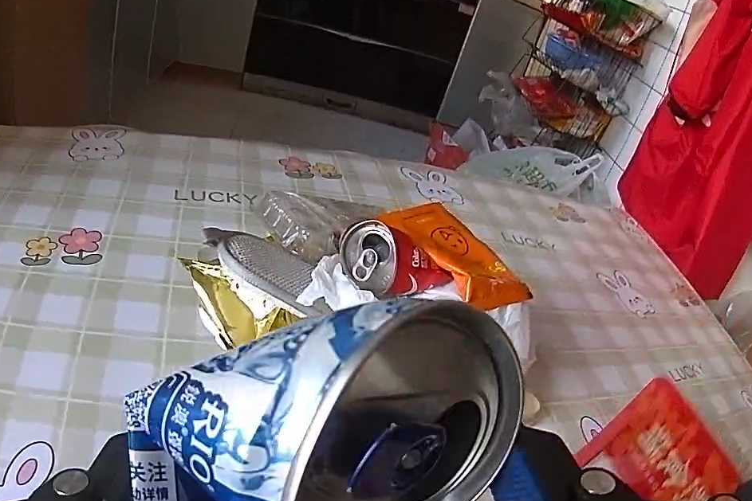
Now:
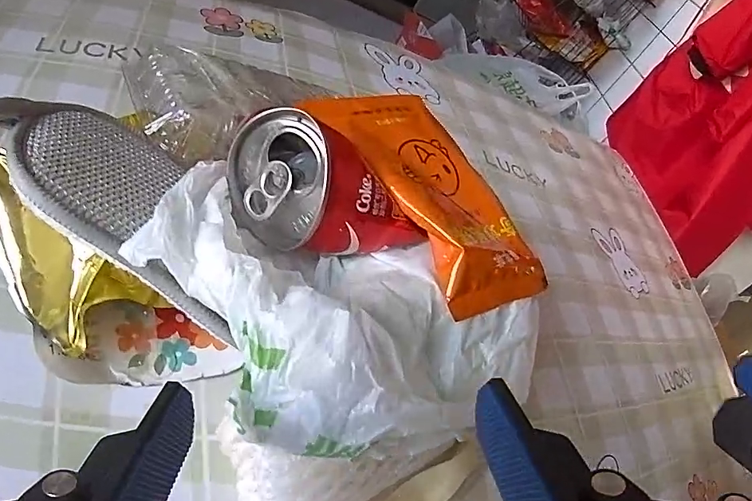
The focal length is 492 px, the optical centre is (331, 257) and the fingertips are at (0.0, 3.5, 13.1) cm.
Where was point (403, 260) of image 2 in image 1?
[442, 290]
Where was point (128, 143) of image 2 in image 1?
[277, 251]
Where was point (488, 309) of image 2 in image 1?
[492, 308]
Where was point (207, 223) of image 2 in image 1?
[339, 281]
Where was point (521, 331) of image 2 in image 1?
[516, 319]
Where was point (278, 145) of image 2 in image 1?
[366, 242]
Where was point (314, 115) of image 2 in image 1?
[383, 222]
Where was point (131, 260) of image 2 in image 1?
[303, 303]
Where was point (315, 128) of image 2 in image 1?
[385, 229]
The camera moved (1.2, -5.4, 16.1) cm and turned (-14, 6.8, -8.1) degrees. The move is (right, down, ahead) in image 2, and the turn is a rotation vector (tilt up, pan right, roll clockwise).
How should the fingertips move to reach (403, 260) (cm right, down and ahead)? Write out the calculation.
In image 1: (442, 290)
Lens distortion: small
Without the rotation = (442, 290) rotated by (14, -6.8, 8.1) degrees = (386, 181)
Disparity in y = 181 − 260 = -79 px
Pixels from centre = 181 − 257 = -76 px
Depth = (focal length × move down − pixels from centre × move ahead) / disparity = (492 × (-5.4) − (-76) × 16.1) / (-79) = (-2656.8 − (-1223.6)) / (-79) = -1433.2 / (-79) = 18.1 cm
Right of the camera = (x − centre x) × depth / focal length = (403 − 331) × 18.1 / 492 = 2.6 cm
Down from the camera = (y − centre y) × depth / focal length = (260 − 257) × 18.1 / 492 = 0.1 cm
From the fingertips = (right, down, depth) − fingertips = (2.6, 0.1, 18.1) − (0.0, 3.5, 13.1) = (2.6, -3.4, 5.0) cm
Between the fingers? no
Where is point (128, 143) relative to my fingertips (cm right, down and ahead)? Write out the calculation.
In image 1: (277, 251)
Lens distortion: too large to triangulate
Depth ≈ 19.5 cm
Right of the camera ≈ -8.7 cm
Down from the camera ≈ -4.9 cm
From the fingertips = (right, down, depth) − fingertips = (-8.7, -4.9, 19.5) − (0.0, 3.5, 13.1) = (-8.7, -8.4, 6.4) cm
Between the fingers? no
